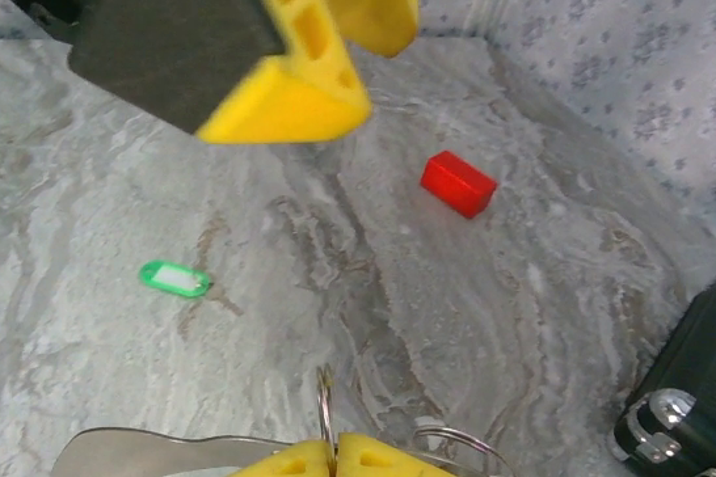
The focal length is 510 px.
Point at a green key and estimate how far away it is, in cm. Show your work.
Position in the image: (176, 279)
Edges: (140, 267), (207, 289)
Size in pixels = √((207 − 140)² + (289 − 267)²) = 71 px
Real size ≈ 5.0 cm
Distance from the camera = focal length × real size / size in pixels = 510 × 5.0 / 71 = 35.9 cm
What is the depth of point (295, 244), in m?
0.40
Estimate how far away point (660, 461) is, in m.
0.28
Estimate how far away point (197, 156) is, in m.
0.45
